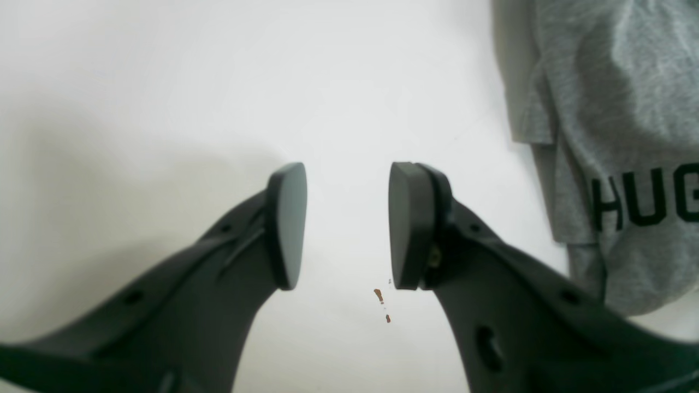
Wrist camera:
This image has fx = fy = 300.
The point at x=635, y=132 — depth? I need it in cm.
19.1
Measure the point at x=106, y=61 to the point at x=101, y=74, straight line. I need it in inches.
0.4
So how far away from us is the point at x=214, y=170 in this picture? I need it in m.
0.197
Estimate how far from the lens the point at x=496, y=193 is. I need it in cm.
19.8
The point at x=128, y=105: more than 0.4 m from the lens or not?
no
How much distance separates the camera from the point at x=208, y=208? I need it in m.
0.195
